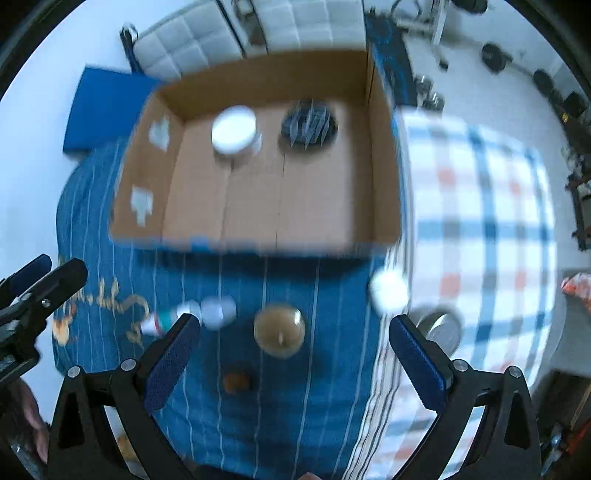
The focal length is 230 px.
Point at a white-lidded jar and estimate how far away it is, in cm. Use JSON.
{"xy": [234, 130], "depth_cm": 25.8}
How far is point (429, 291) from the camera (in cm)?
23.0
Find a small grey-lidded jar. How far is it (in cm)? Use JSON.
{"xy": [217, 312], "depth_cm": 26.4}
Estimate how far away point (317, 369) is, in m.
0.245
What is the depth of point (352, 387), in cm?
23.3
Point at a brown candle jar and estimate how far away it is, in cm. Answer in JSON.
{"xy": [280, 331], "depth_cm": 24.3}
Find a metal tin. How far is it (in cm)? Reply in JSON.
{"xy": [443, 326], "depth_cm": 18.7}
